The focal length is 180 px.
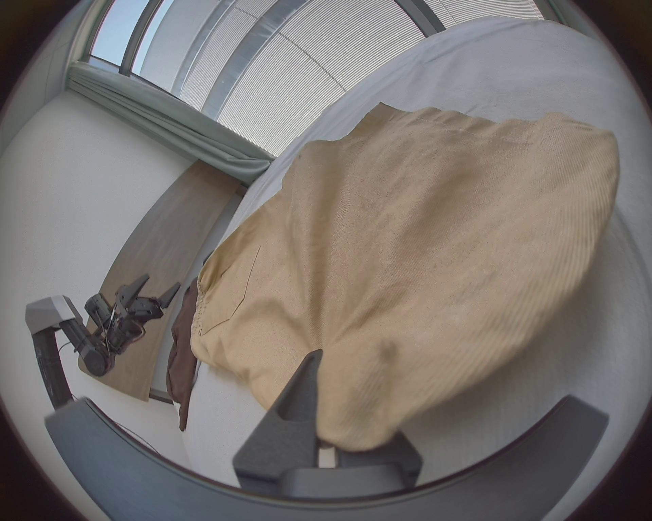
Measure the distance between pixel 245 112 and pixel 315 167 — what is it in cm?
118.7

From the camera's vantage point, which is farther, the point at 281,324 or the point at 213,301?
the point at 213,301

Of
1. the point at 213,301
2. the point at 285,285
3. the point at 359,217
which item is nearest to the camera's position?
the point at 359,217

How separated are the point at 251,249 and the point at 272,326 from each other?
0.517 feet

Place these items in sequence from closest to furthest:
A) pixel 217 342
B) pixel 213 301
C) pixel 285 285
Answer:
pixel 285 285, pixel 217 342, pixel 213 301

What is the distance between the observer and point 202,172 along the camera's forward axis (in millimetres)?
1023

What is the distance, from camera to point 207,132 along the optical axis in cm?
85.2

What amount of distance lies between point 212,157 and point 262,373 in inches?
53.07

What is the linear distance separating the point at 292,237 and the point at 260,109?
1.196 m

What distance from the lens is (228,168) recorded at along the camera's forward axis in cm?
102.7

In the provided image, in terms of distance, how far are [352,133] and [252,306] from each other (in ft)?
0.837

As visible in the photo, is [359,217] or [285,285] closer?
[359,217]

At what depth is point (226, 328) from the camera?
0.671ft

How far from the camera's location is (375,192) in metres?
0.140

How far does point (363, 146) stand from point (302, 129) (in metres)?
1.104

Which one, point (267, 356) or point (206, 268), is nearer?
point (267, 356)

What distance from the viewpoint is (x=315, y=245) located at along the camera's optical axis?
14.7 cm

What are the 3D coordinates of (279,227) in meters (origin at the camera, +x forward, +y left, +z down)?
(0.234, 0.062, -0.046)

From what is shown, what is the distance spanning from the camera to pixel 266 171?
1022 millimetres

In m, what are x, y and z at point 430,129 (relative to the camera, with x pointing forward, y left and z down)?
(0.125, -0.099, -0.124)

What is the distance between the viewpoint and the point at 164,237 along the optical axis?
0.751m

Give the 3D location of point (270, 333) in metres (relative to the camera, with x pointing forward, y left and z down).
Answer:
(0.154, 0.051, 0.068)

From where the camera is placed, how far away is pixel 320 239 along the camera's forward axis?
0.149m
